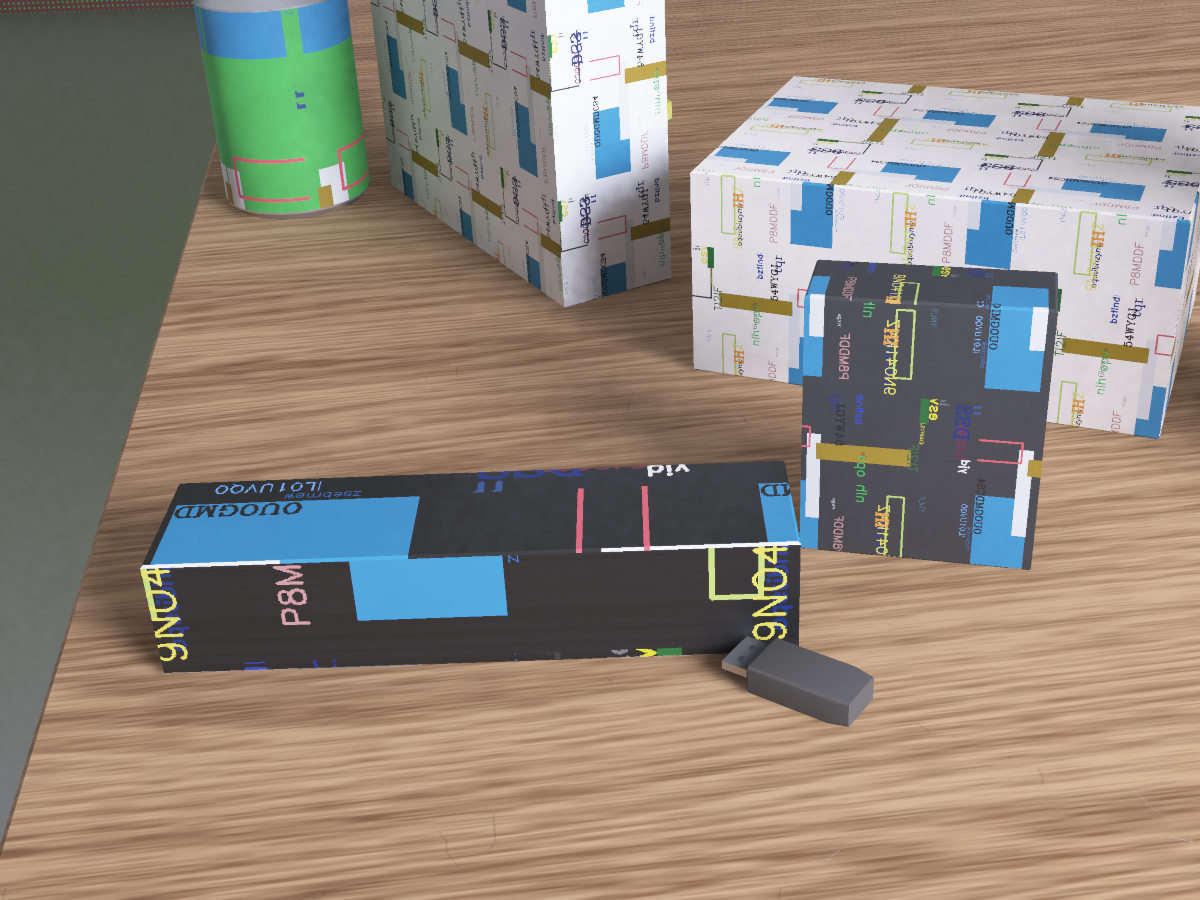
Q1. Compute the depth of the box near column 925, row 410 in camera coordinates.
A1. 47.6 cm.

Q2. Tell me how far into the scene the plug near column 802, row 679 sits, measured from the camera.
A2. 43.8 cm.

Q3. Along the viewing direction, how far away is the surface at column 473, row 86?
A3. 70.3 cm.

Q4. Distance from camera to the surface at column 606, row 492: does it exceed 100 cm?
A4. No.

